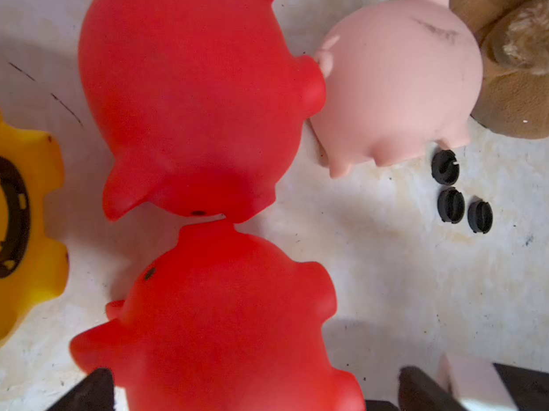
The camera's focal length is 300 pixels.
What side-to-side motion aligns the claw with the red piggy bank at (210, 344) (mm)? From here, 16 mm to the left.
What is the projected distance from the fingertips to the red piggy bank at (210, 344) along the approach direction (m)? Looks like 0.015 m.
